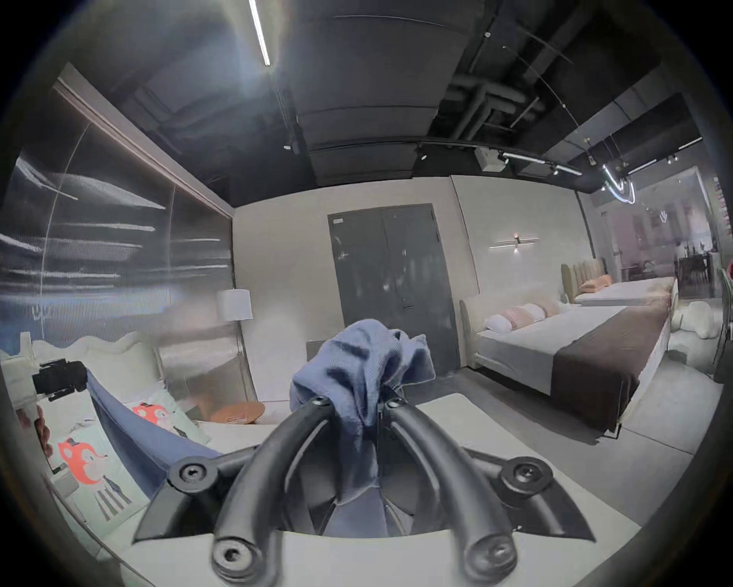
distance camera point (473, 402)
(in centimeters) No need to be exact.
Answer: Approx. 180 cm.
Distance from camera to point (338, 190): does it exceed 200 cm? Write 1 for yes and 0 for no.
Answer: 1
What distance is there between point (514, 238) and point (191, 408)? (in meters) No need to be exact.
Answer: Approx. 4.48 m.
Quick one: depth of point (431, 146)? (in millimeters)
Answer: Approx. 2862 mm.
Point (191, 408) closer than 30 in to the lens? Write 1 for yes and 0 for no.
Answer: 0
